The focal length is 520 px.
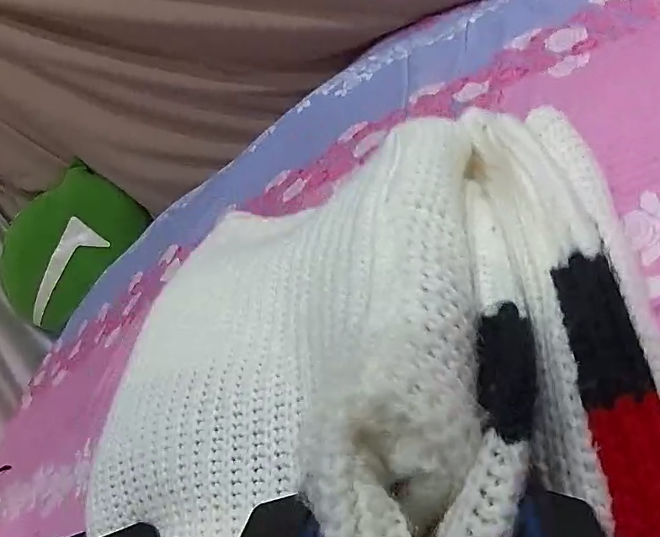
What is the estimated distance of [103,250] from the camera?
3.150 feet

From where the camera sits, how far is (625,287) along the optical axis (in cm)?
13.4

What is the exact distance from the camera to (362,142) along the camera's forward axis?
0.481 metres

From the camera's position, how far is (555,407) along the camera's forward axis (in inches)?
4.40

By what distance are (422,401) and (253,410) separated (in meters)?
0.070

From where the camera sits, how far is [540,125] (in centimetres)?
21.4

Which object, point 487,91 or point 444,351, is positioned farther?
point 487,91

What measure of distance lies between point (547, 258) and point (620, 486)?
7.1 cm

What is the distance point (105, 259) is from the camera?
0.961 m

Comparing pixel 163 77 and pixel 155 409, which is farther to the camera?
pixel 163 77

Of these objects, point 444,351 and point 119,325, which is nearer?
point 444,351

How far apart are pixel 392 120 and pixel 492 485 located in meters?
0.414

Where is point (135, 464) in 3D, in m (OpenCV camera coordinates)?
(-0.078, 0.072, 0.182)

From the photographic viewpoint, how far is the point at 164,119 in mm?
853

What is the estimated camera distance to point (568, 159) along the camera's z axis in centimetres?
19.1

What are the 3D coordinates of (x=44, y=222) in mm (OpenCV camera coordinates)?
(-584, -107, 947)

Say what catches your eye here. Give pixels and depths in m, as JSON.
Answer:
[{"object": "green pillow", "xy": [70, 251], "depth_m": 0.949}, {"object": "sweater", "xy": [403, 521], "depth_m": 0.097}]

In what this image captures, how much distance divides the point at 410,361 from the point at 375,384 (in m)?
0.010
